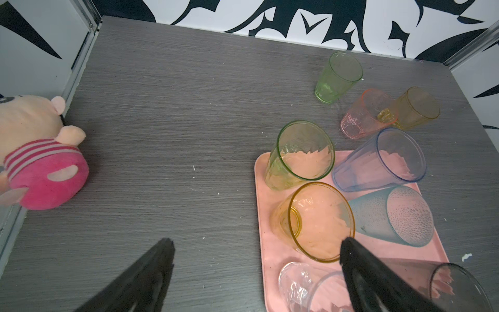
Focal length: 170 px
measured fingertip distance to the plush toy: 31.1 cm.
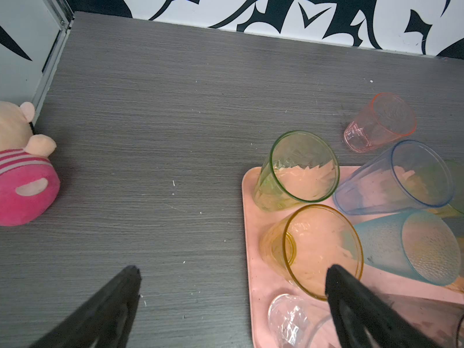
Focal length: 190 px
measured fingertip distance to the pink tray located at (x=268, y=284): 24.3 cm.
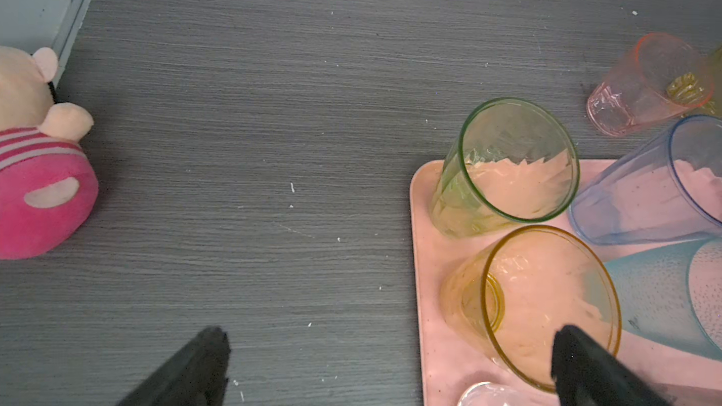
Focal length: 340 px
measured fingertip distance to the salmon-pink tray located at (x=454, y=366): 24.6 cm.
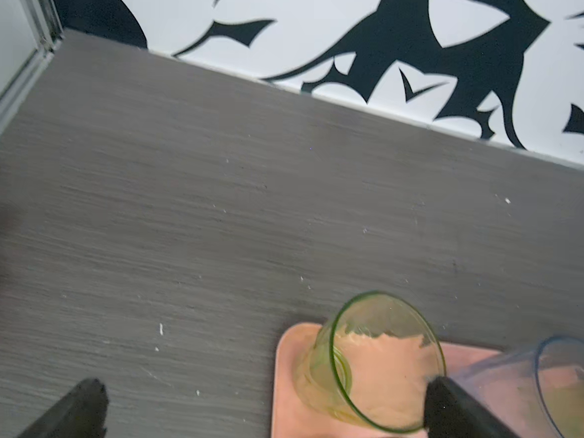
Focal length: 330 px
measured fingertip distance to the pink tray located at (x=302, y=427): 26.8 cm.
